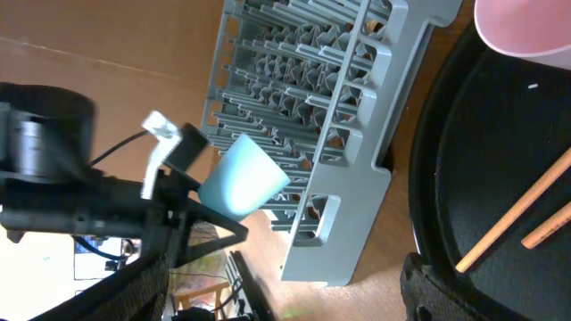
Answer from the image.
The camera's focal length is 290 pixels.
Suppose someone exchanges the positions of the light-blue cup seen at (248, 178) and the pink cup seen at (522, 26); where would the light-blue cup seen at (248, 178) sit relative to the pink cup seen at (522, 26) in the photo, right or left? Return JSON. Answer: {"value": "right"}
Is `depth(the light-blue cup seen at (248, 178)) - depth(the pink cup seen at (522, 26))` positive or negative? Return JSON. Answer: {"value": "positive"}
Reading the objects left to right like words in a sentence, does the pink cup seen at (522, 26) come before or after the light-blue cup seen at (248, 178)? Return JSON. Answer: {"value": "after"}
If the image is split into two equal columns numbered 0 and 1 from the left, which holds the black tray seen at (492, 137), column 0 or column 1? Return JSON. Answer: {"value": "column 1"}
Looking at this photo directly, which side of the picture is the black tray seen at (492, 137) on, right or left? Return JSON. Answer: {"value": "right"}
